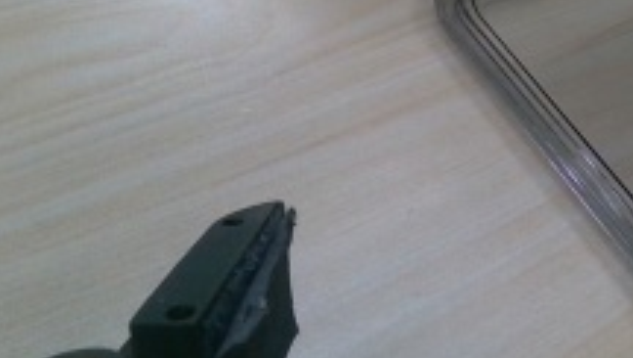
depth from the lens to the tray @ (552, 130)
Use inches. 8 in.
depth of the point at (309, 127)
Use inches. 7 in.
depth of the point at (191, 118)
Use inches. 7 in.
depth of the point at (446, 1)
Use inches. 9 in.
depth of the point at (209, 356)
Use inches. 3 in.
